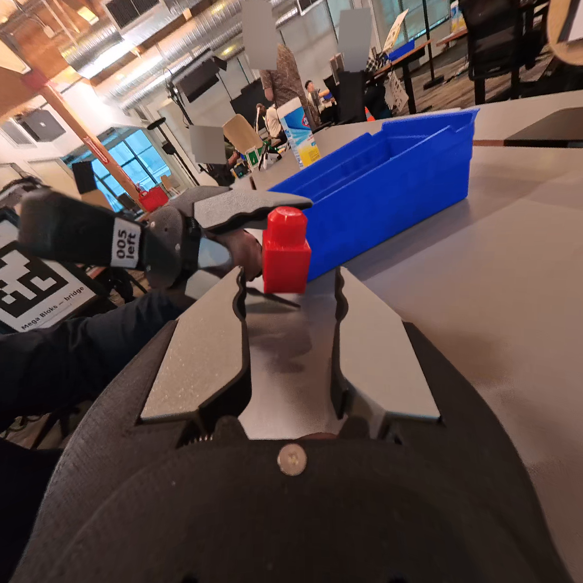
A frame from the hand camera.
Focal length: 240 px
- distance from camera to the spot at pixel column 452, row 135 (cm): 27.9
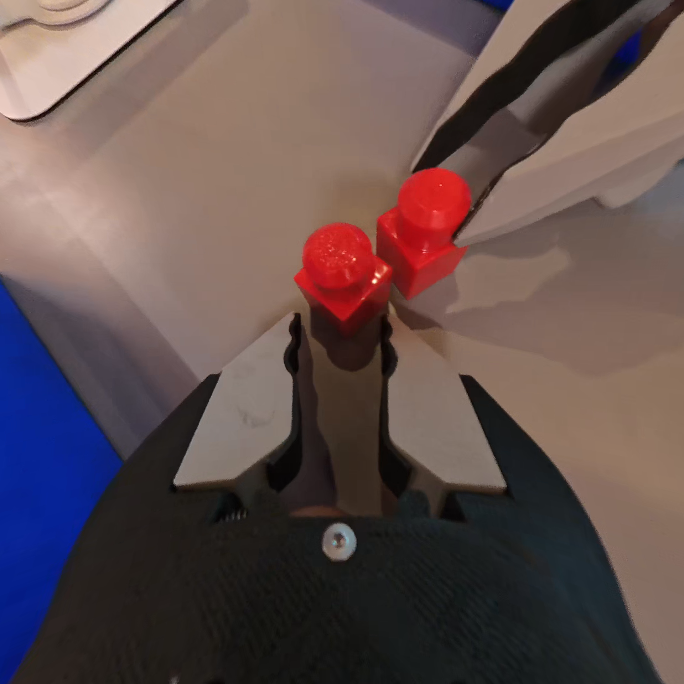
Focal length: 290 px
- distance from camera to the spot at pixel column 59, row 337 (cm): 17.5
